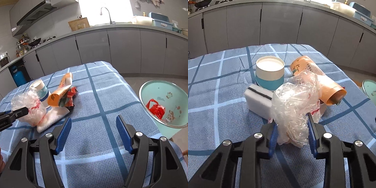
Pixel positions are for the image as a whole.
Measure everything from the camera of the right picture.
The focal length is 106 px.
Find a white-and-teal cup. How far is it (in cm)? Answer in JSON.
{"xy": [269, 73], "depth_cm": 16.7}
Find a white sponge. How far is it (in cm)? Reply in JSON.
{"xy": [257, 99], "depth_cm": 15.8}
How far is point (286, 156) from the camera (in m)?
0.147
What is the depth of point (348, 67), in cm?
139.1
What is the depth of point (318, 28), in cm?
101.1
